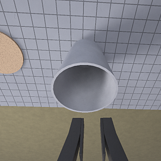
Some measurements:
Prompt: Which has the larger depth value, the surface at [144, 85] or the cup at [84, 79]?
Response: surface at [144, 85]

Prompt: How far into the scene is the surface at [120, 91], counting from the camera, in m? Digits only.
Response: 0.325

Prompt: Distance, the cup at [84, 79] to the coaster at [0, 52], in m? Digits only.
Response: 0.171

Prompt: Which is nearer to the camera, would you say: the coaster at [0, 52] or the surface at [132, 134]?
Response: coaster at [0, 52]

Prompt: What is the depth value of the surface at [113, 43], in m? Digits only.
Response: 0.250

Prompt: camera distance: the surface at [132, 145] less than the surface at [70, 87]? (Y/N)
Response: N

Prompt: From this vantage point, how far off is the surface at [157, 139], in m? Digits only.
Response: 1.766

